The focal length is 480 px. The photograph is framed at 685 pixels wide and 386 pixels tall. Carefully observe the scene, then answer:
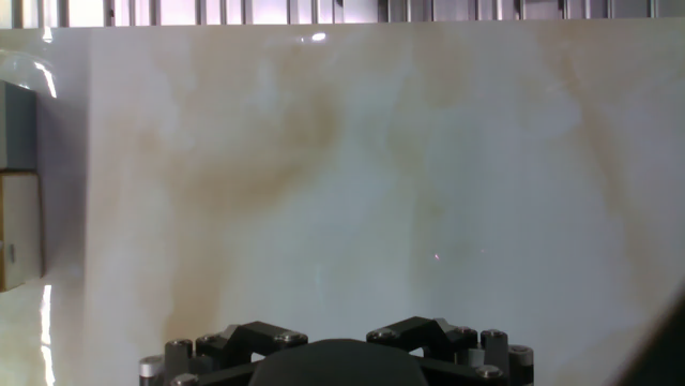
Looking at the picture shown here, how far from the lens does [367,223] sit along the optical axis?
41.8 centimetres

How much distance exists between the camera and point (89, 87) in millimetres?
413

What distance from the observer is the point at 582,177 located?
0.422 meters

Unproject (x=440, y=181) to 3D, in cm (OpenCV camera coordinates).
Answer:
(8.2, -0.6, 41.9)

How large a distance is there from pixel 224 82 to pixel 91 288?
0.686 ft

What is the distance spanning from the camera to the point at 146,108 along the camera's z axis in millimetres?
414

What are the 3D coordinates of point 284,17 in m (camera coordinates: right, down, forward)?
(-0.053, -0.147, 0.419)

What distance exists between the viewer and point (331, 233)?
16.44 inches

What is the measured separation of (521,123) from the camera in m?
0.420

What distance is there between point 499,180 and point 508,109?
0.062 meters

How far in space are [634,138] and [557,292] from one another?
0.489 feet

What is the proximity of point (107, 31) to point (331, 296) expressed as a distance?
11.63 inches

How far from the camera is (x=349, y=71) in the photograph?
0.417 metres

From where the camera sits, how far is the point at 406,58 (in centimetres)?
41.8

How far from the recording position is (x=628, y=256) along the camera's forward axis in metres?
0.423

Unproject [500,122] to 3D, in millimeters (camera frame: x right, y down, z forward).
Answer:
(134, -57, 420)

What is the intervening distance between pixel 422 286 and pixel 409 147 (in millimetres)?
121

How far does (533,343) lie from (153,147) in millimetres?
368
